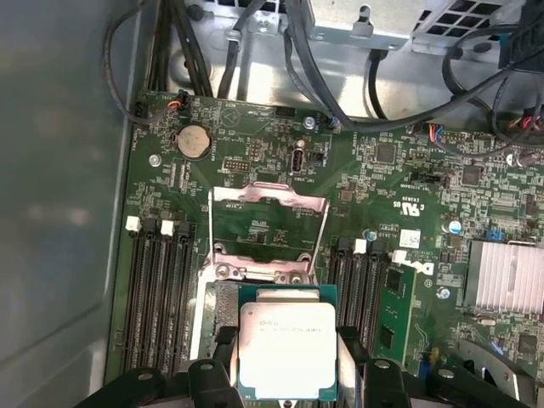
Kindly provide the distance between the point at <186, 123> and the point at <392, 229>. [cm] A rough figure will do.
Approx. 15cm.
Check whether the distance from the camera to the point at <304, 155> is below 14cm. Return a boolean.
False
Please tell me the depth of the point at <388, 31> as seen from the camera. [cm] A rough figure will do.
Approx. 13cm.
